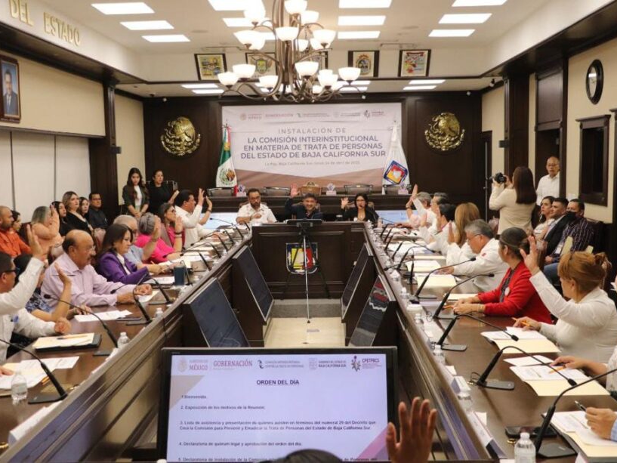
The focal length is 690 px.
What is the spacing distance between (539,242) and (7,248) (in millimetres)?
5248

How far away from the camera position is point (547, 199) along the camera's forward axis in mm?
7869

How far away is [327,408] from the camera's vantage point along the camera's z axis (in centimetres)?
174

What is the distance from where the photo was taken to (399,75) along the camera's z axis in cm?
1139

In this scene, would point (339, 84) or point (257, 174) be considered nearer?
point (339, 84)

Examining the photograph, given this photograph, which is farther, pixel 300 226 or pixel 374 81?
pixel 374 81

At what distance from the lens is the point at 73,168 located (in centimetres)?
992

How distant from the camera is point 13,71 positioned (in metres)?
7.54

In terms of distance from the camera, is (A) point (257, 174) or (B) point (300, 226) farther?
(A) point (257, 174)

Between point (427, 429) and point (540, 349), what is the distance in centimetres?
215

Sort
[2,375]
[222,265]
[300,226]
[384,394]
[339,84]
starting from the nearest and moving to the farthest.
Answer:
[384,394] → [2,375] → [222,265] → [300,226] → [339,84]

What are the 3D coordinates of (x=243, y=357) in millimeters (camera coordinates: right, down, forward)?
(-169, 328, 1787)

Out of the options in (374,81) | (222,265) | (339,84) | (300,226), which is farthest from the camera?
(374,81)

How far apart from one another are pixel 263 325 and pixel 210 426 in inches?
162

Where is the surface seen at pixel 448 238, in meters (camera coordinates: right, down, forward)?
(1.24, 0.06, 6.08)

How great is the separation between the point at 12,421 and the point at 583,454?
5.67 ft

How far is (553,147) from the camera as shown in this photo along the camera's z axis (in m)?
9.93

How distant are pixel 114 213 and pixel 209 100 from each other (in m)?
3.78

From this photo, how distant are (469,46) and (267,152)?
460 centimetres

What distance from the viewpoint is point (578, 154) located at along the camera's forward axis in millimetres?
8290

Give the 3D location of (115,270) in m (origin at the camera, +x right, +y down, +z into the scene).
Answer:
(-1.40, 0.28, 4.97)

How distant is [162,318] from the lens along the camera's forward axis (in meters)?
3.08

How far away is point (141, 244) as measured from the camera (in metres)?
6.56
